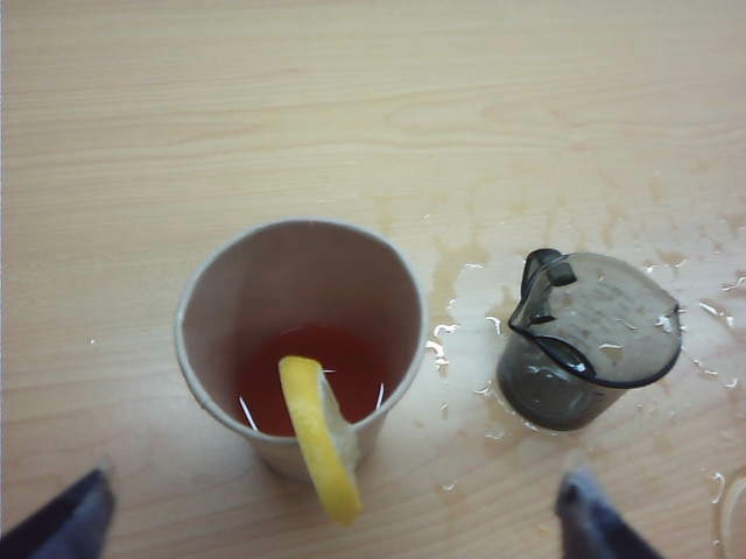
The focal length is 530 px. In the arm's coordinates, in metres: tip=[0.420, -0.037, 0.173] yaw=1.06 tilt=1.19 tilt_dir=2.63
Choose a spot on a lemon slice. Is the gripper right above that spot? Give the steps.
Lemon slice: pixel (319, 438)
Spot straight below the gripper: (338, 534)
Error right in the picture ≈ -0.005 m
Error up in the picture ≈ 0.018 m
Picture right, in the arm's axes = (cos(yaw), sin(yaw)) = (cos(1.06), sin(1.06)) = (0.489, 0.872)
Picture up, in the arm's axes = (-sin(yaw), cos(yaw)) = (-0.872, 0.489)
Move = error right × picture right + error up × picture up = -0.005 × (0.489, 0.872) + 0.018 × (-0.872, 0.489) = (-0.018, 0.004) m
Target = tip + move = (0.420, -0.037) + (-0.018, 0.004) = (0.402, -0.033) m
Distance to move = √((-0.018)² + 0.004²) = 0.018 m
Lined up (within 0.02 m)? 0.018 < 0.02, so yes
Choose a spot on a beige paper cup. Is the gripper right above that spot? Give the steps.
Beige paper cup: pixel (222, 292)
Spot straight below the gripper: (338, 534)
Error right in the picture ≈ -0.043 m
Error up in the picture ≈ 0.073 m
Picture right, in the arm's axes = (cos(yaw), sin(yaw)) = (cos(1.06), sin(1.06)) = (0.489, 0.872)
Picture up, in the arm's axes = (-sin(yaw), cos(yaw)) = (-0.872, 0.489)
Move = error right × picture right + error up × picture up = -0.043 × (0.489, 0.872) + 0.073 × (-0.872, 0.489) = (-0.085, -0.002) m
Target = tip + move = (0.420, -0.037) + (-0.085, -0.002) = (0.335, -0.039) m
Distance to move = √((-0.085)² + (-0.002)²) = 0.085 m
Lined up (within 0.02 m)? 0.085 ≥ 0.02, so no
